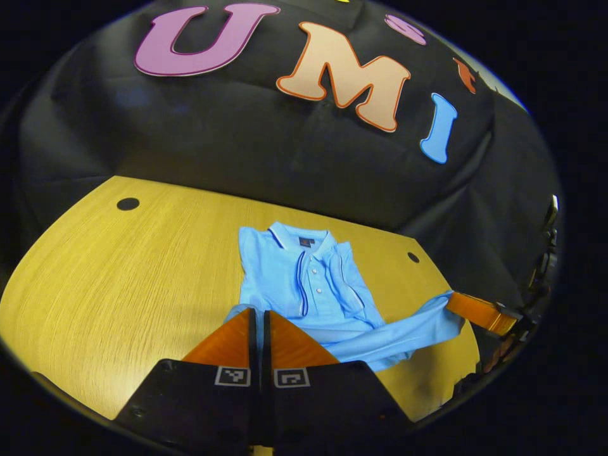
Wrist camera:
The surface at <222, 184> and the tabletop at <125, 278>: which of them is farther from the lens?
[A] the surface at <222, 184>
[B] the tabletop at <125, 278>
[A] the surface at <222, 184>
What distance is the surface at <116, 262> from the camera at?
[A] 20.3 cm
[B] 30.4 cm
[A] 20.3 cm
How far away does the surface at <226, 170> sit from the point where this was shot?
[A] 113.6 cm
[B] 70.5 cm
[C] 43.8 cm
[C] 43.8 cm
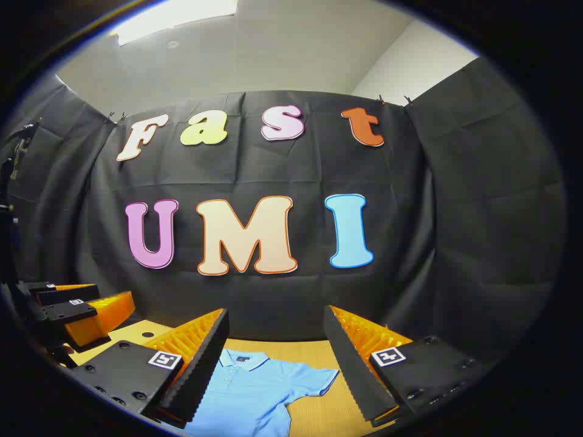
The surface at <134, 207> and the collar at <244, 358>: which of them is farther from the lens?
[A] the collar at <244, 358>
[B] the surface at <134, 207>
[B] the surface at <134, 207>
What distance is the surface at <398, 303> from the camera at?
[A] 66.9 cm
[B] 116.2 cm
[A] 66.9 cm
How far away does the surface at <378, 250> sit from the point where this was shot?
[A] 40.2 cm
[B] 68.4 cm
[B] 68.4 cm
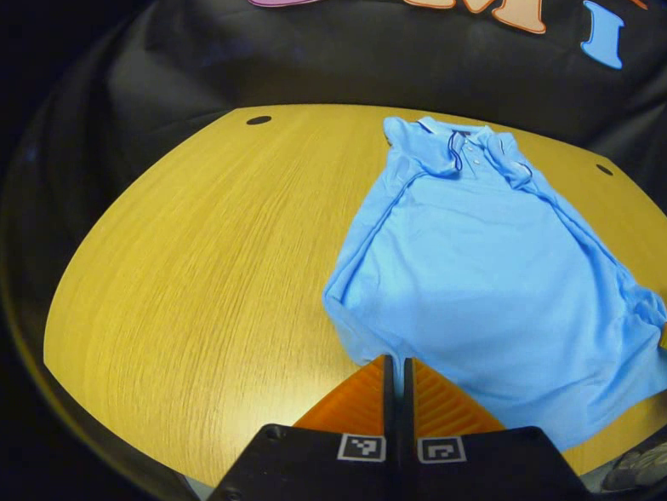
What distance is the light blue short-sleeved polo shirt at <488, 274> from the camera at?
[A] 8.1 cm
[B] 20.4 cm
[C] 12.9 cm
[B] 20.4 cm
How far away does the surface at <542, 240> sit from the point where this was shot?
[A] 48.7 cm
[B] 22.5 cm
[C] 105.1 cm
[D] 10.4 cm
[B] 22.5 cm
